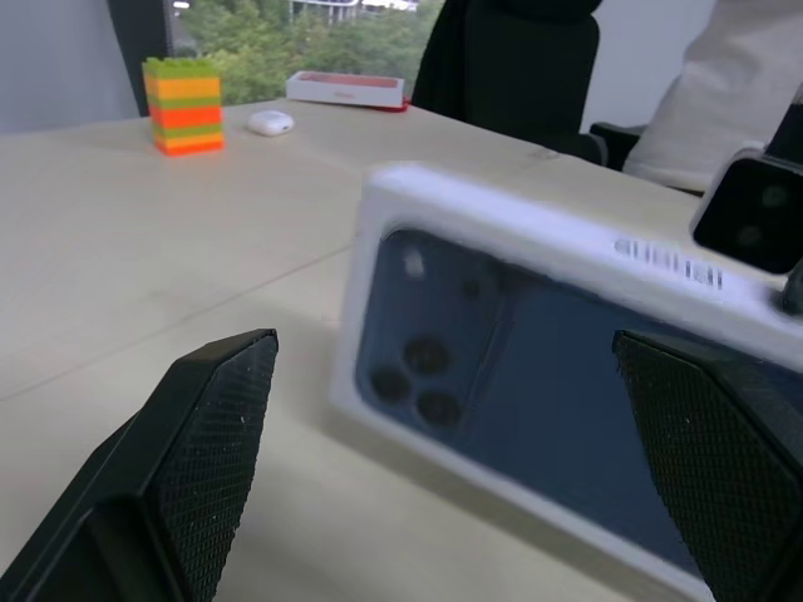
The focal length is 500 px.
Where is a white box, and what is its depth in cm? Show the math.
Location: (339, 88)
Edges: (286, 84), (402, 93)
Span in the image = √((402 − 286)² + (93 − 84)²) = 116 px
Real span ≈ 16.4 cm
Distance = focal length × real span ÷ span in the image = 500 × 16.4 ÷ 116 = 70.7 cm
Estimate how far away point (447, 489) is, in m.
0.211
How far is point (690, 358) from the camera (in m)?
0.079
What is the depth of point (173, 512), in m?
0.060
